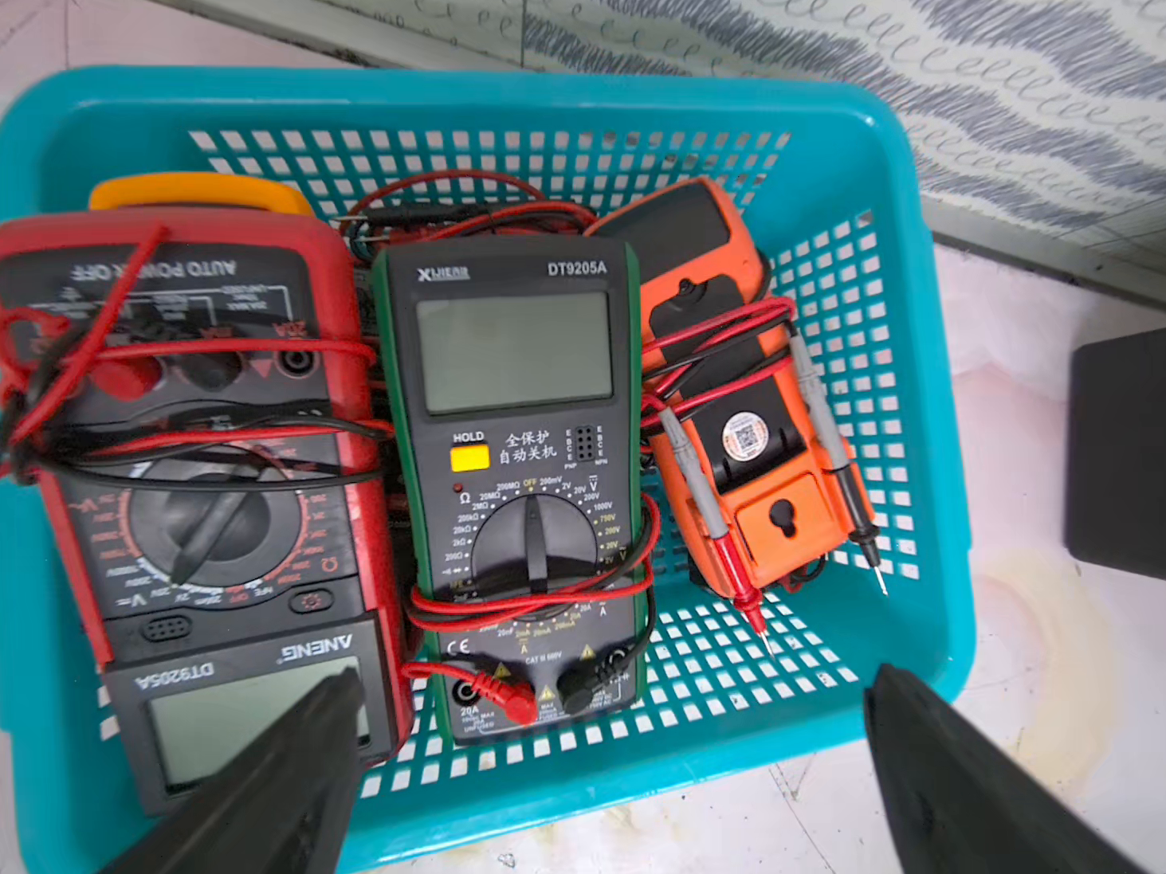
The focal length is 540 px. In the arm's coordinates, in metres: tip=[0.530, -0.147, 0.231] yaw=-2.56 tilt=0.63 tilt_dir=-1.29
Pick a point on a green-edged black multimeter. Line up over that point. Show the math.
Green-edged black multimeter: at (508, 316)
Going straight down, the gripper lands at: (563, 596)
Error right in the image ≈ -0.020 m
Error up in the image ≈ 0.088 m
Image right, in the arm's axes = (cos(yaw), sin(yaw)) = (cos(-2.56), sin(-2.56)) = (-0.836, -0.549)
Image up, in the arm's axes = (-sin(yaw), cos(yaw)) = (0.549, -0.836)
Move = error right × image right + error up × image up = -0.020 × (-0.836, -0.549) + 0.088 × (0.549, -0.836) = (0.065, -0.063) m
Target = tip + move = (0.530, -0.147) + (0.065, -0.063) = (0.595, -0.210) m
Length of the move = √(0.065² + (-0.063)²) = 0.091 m
Lined up to begin with (within 0.02 m)? 0.091 ≥ 0.02, so no
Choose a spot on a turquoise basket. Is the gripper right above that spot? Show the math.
Turquoise basket: at (806, 150)
Going straight down, the gripper lands at: (563, 596)
Error right in the image ≈ 0.119 m
Error up in the image ≈ 0.184 m
Image right, in the arm's axes = (cos(yaw), sin(yaw)) = (cos(-2.56), sin(-2.56)) = (-0.836, -0.549)
Image up, in the arm's axes = (-sin(yaw), cos(yaw)) = (0.549, -0.836)
Move = error right × image right + error up × image up = 0.119 × (-0.836, -0.549) + 0.184 × (0.549, -0.836) = (0.002, -0.219) m
Target = tip + move = (0.530, -0.147) + (0.002, -0.219) = (0.532, -0.366) m
Length of the move = √(0.002² + (-0.219)²) = 0.219 m
Lined up (within 0.02 m)? 0.219 ≥ 0.02, so no
